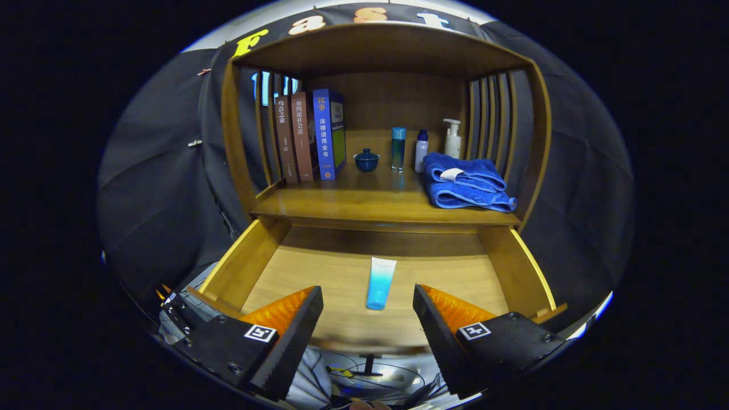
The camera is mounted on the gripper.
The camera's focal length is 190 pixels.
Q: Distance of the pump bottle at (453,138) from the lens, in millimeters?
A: 485 mm
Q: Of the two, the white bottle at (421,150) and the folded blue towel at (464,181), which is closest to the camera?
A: The folded blue towel
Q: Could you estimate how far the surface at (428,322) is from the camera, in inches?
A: 3.9 in
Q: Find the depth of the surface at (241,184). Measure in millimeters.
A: 303 mm
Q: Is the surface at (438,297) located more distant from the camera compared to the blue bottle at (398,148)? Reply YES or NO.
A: NO
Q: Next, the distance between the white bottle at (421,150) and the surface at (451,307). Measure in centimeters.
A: 51.8 cm
